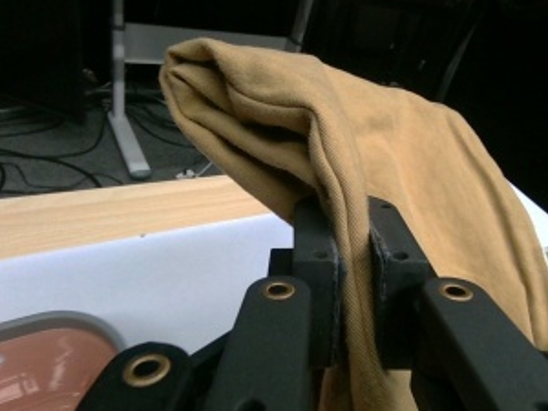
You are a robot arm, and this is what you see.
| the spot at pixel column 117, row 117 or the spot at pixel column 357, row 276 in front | the spot at pixel column 357, row 276 |
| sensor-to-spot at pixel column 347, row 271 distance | 0.09 metres |
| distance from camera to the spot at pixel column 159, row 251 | 0.38 metres |
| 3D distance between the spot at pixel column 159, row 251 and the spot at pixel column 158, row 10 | 1.45 metres |
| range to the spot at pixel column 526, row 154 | 1.29 metres |
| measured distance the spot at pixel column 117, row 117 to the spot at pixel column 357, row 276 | 1.68 metres |
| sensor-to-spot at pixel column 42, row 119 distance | 1.56 metres |
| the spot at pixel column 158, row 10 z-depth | 1.55 metres |
